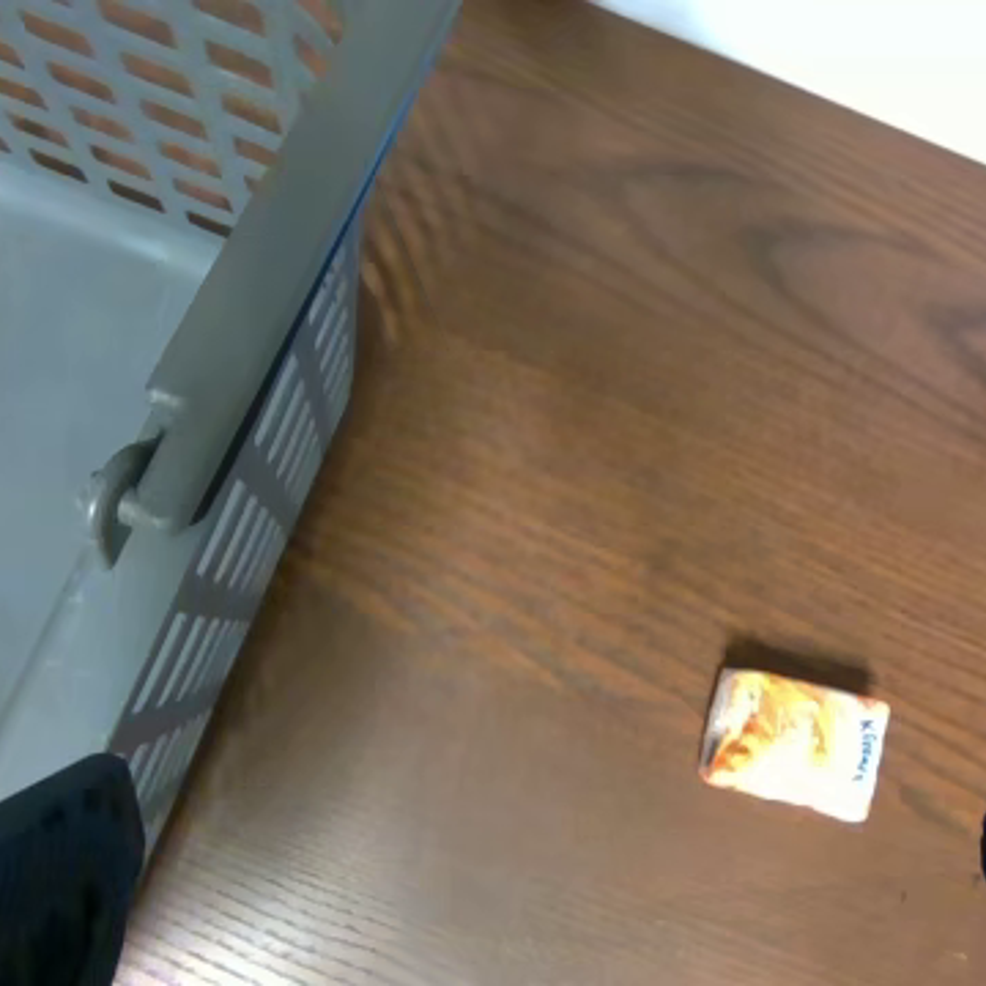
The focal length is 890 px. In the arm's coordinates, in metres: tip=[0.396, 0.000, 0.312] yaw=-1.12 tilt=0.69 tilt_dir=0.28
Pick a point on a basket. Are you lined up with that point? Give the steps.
Basket: at (17, 193)
Going straight down, the gripper lands at: (452, 723)
Offset right in the image ≈ -0.211 m
Offset up in the image ≈ 0.237 m
Image right, in the arm's axes = (cos(yaw), sin(yaw)) = (cos(-1.12), sin(-1.12)) = (0.436, -0.900)
Image up, in the arm's axes = (-sin(yaw), cos(yaw)) = (0.900, 0.436)
Move = offset right × image right + offset up × image up = -0.211 × (0.436, -0.900) + 0.237 × (0.900, 0.436) = (0.121, 0.293) m
Target = tip + move = (0.396, 0.000) + (0.121, 0.293) = (0.517, 0.293) m
Distance to move = √(0.121² + 0.293²) = 0.317 m
Lined up (within 0.02 m)? 0.317 ≥ 0.02, so no
